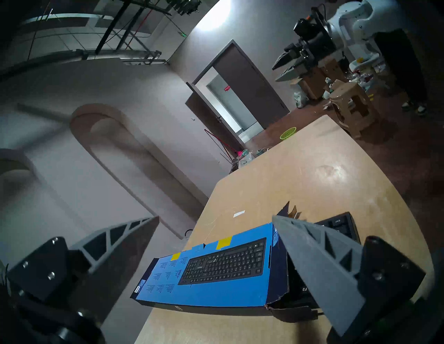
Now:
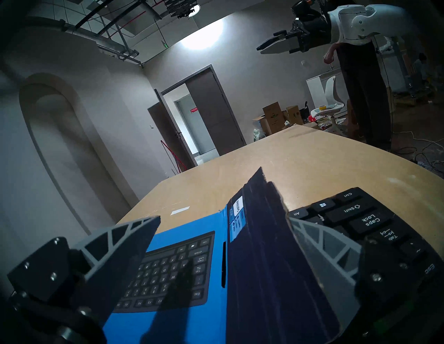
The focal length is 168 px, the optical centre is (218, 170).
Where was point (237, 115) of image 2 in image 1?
[273, 83]
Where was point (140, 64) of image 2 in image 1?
[165, 62]
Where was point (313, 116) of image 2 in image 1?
[352, 70]
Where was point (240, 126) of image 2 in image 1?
[279, 93]
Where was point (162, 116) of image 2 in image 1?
[199, 106]
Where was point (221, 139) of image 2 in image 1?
[261, 111]
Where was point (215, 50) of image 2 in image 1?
[233, 24]
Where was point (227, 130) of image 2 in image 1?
[265, 101]
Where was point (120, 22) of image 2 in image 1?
[134, 27]
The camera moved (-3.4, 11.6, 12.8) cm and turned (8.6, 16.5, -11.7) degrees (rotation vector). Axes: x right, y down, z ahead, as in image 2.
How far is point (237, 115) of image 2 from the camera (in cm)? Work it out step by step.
Same point in image 1: (273, 83)
Lens distortion: small
Without the rotation = (273, 83) rotated by (-8.6, -16.5, 11.7) degrees = (233, 123)
Parallax in y = 123 − 115 = 8 px, too small to triangulate
Depth by eye ≈ 416.9 cm
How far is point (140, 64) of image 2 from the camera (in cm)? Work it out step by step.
Same point in image 1: (165, 62)
Lens distortion: too large to triangulate
Depth by eye ≈ 399.9 cm
